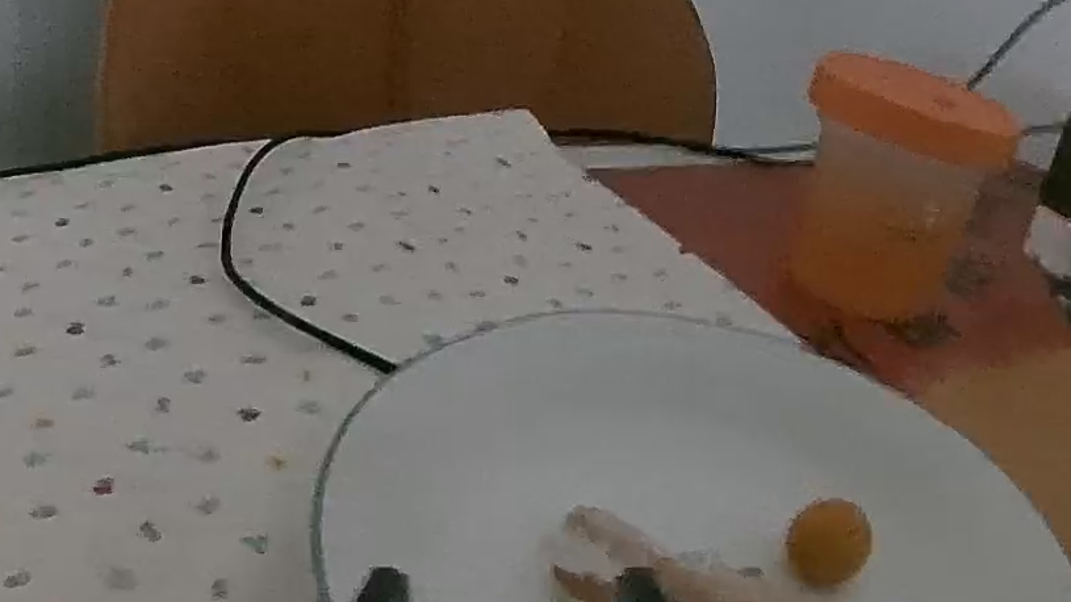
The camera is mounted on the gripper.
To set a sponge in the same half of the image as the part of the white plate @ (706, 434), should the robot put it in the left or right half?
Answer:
right
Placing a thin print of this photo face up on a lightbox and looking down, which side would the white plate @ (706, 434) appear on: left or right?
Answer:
right
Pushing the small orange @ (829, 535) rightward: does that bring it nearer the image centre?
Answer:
no
